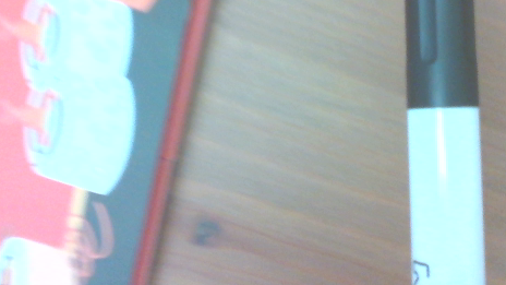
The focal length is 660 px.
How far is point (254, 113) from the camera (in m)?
0.176
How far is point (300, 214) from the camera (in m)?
0.179
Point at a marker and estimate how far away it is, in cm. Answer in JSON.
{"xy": [447, 238], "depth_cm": 12.6}
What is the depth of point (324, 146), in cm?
17.7
